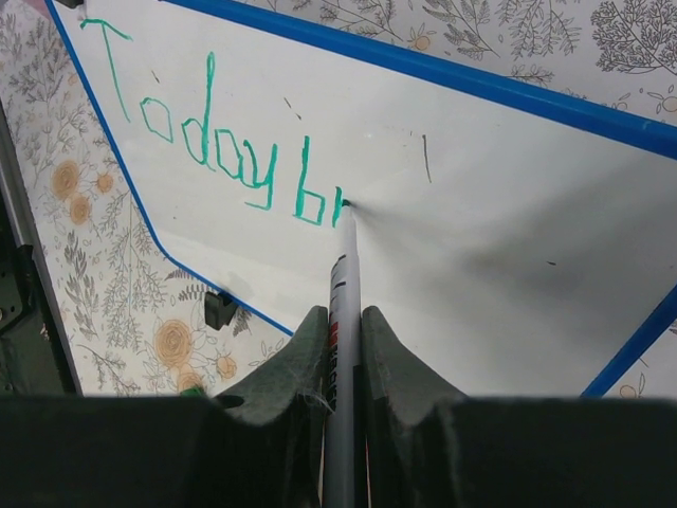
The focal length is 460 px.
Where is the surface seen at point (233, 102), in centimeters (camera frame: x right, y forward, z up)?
(-4.4, 19.3, 6.4)

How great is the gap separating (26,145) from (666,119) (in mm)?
576

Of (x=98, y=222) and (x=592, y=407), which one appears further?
(x=98, y=222)

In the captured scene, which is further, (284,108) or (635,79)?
(635,79)

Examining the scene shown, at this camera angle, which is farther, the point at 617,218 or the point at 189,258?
the point at 189,258

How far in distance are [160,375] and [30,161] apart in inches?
11.25

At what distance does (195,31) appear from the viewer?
180 millimetres

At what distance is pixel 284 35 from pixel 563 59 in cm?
21.8

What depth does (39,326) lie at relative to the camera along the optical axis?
0.447 metres

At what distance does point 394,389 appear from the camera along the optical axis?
82mm

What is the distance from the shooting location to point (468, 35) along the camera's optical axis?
0.317 metres

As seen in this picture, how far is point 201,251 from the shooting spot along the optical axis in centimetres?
31.2

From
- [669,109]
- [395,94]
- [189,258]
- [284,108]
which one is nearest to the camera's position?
[395,94]

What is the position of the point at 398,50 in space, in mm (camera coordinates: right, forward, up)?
(18, 138, 61)

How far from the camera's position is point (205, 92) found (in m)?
0.200

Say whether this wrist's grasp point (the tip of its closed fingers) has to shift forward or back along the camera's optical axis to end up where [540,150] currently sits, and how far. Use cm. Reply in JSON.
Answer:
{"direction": "back", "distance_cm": 2.0}

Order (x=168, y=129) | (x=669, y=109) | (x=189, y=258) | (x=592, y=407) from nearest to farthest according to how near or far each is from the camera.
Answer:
(x=592, y=407) → (x=168, y=129) → (x=669, y=109) → (x=189, y=258)

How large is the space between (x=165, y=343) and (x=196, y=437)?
38.5 cm

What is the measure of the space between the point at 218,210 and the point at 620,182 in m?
0.202

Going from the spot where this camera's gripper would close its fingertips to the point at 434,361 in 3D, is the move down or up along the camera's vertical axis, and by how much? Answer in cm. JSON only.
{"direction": "down", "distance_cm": 3.5}

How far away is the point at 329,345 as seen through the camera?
12.1cm

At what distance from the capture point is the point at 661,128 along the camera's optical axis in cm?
10.9

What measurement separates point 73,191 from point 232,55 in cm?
35.7

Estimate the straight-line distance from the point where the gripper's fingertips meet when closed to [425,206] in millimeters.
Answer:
51

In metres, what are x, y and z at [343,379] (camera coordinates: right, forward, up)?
(0.001, 0.109, -0.030)

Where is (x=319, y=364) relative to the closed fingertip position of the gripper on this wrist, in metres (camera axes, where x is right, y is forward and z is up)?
(-0.006, -0.050, -0.004)

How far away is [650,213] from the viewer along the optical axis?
0.121m
